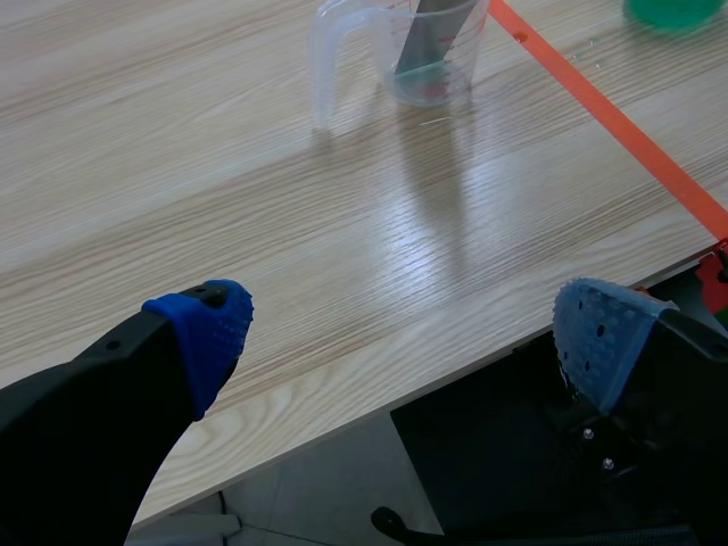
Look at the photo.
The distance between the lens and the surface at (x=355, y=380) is 0.26 m.
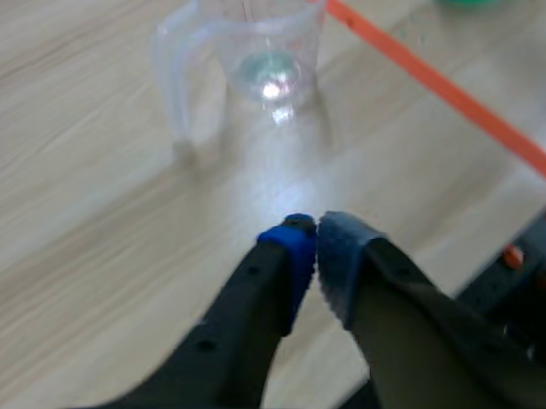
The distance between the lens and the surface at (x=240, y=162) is 0.30 m.
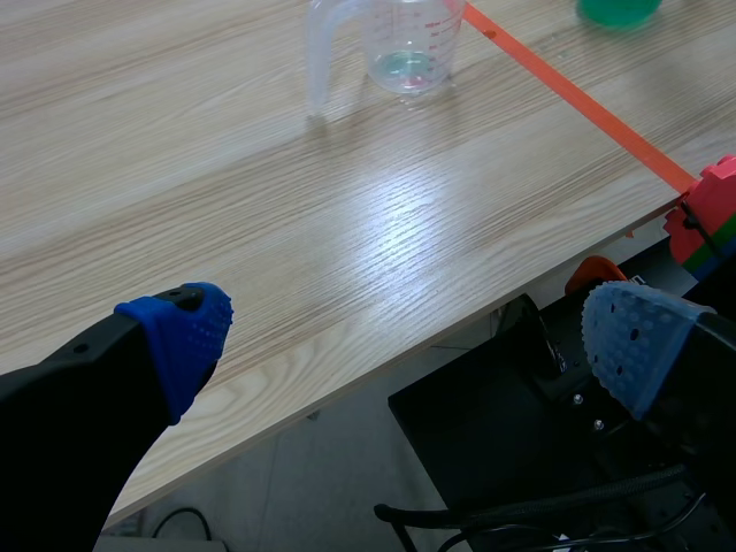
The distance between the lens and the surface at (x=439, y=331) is 0.28 m.
